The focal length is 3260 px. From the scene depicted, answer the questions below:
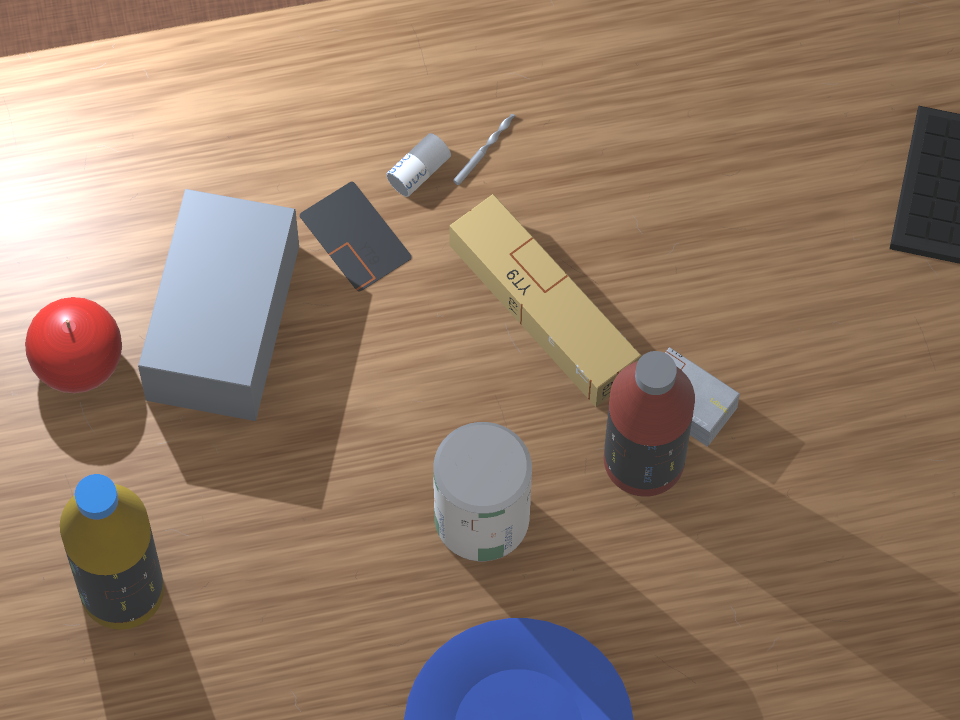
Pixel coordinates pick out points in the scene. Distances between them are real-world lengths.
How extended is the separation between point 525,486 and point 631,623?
153mm

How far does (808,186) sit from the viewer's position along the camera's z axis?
2663 mm

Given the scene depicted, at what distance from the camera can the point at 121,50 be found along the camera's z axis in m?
2.712

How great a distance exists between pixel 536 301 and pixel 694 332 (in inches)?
5.24

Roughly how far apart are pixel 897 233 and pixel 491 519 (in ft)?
1.435

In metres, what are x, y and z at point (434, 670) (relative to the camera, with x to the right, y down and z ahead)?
(-0.035, 0.236, 2.478)

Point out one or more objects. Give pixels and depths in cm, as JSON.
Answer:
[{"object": "box", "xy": [542, 298], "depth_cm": 257.8}, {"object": "bottle", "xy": [112, 553], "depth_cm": 237.1}]

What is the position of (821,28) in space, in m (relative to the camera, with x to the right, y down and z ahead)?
(0.285, -0.277, 2.724)

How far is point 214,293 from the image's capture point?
8.351ft

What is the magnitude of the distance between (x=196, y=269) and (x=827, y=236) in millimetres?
513

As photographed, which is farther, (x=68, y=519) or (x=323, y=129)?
(x=323, y=129)

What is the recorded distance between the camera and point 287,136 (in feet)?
8.791

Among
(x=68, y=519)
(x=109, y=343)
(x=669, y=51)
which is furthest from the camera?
(x=669, y=51)

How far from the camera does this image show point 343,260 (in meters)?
2.632

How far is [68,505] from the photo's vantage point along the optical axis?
2.386 m

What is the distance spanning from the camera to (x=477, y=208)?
261.1 cm

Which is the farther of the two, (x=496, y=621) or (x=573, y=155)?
(x=573, y=155)

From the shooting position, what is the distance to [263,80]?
2701 millimetres
